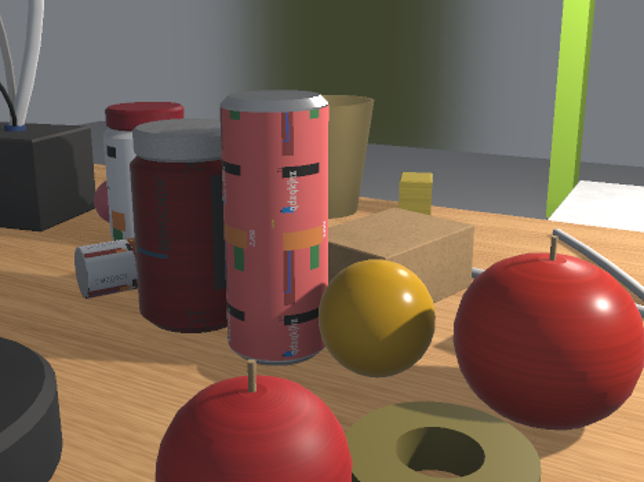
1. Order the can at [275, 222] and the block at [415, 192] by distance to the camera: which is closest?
can
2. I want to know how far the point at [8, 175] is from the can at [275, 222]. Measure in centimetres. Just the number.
33.5
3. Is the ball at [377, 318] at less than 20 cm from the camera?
nope
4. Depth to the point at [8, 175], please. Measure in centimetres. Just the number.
58.3
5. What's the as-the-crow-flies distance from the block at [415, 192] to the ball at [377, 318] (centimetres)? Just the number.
30.7
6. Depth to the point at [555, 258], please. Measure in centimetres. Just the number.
31.0
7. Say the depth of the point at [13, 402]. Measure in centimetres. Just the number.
26.8
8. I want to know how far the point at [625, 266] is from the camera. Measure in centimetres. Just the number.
51.8
